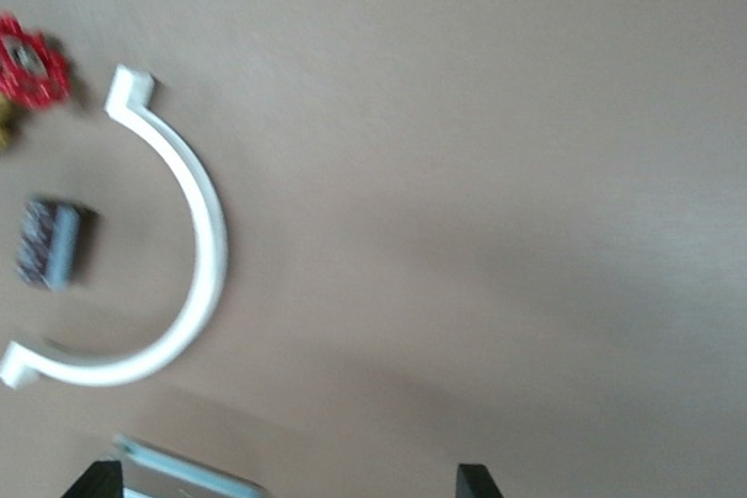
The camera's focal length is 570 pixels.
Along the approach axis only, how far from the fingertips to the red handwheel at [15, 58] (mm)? 129 mm along the approach axis.
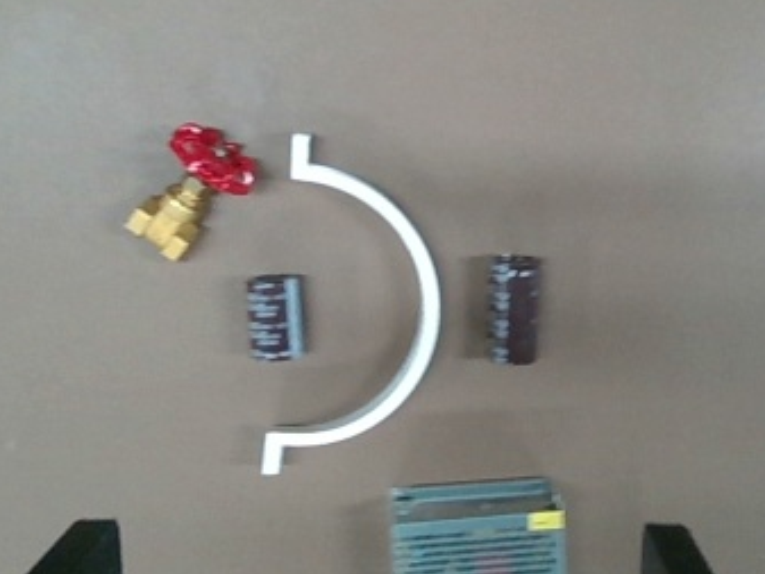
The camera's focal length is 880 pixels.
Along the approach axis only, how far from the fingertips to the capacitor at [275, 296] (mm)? 332 mm along the approach axis.
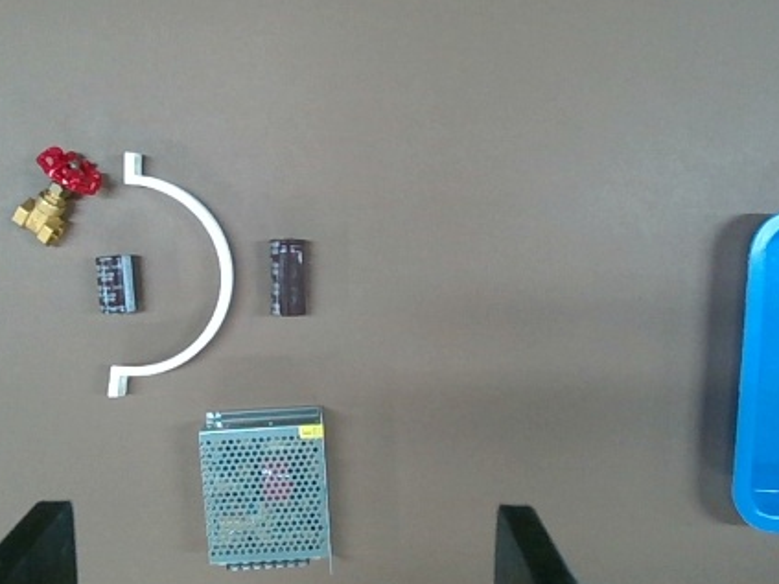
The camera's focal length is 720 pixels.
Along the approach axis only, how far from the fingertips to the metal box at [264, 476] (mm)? 394 mm along the approach axis.
